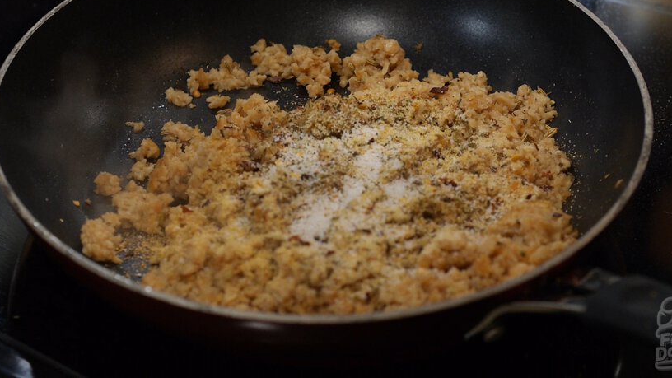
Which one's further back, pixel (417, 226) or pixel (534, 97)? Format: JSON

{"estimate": "pixel (534, 97)"}

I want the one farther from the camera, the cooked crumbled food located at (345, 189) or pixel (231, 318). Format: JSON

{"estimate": "cooked crumbled food located at (345, 189)"}

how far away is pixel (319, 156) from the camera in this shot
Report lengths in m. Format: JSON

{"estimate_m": 0.412}

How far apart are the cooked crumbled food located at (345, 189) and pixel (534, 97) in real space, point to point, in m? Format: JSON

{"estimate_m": 0.103}

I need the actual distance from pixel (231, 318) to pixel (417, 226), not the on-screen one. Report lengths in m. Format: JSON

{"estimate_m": 0.099}

